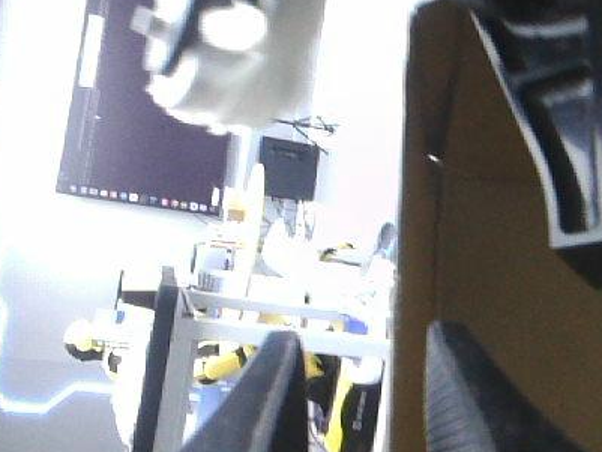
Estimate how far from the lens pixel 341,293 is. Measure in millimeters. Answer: 2582 millimeters
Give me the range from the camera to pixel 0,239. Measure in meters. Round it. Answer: 6.05 meters
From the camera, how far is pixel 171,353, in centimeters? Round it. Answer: 182 centimeters
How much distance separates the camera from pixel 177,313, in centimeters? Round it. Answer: 181 centimeters
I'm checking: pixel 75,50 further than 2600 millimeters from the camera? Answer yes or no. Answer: Yes
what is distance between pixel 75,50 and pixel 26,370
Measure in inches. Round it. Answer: 100 inches
